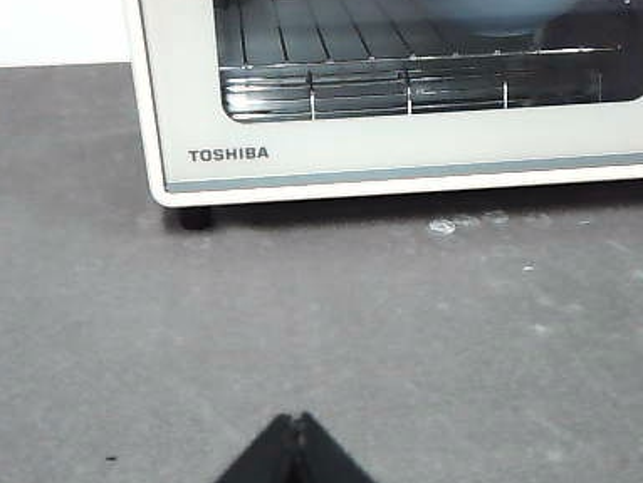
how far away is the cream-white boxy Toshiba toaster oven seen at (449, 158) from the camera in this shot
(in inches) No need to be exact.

Close to 16 in.

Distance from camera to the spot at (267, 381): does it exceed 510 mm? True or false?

False.

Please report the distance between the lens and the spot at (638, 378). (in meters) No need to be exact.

0.32 m or so.

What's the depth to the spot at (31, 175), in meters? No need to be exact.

0.50 m or so.

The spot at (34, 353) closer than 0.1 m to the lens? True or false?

False.

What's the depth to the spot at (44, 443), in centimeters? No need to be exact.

Depth: 29 cm.

